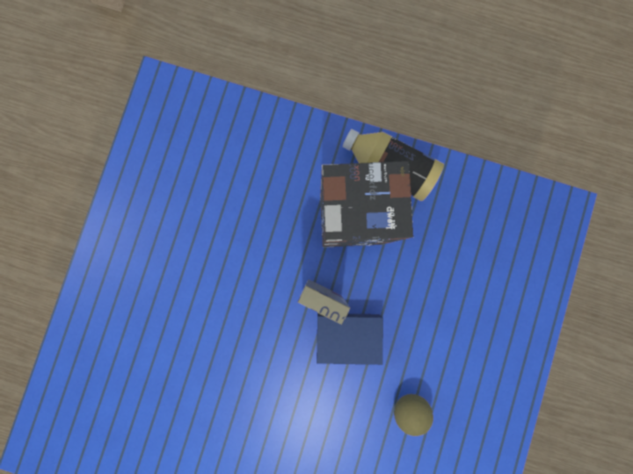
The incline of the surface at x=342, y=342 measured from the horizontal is 0 deg.
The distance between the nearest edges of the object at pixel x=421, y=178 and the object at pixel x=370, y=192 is 1.3cm.
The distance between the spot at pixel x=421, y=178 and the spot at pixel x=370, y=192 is 16.9cm.
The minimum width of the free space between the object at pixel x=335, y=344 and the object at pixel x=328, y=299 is 0.8cm.
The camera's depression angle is 86 deg.
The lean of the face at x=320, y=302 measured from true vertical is 90 deg.
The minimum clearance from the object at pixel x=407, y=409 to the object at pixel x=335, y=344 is 5.8cm.
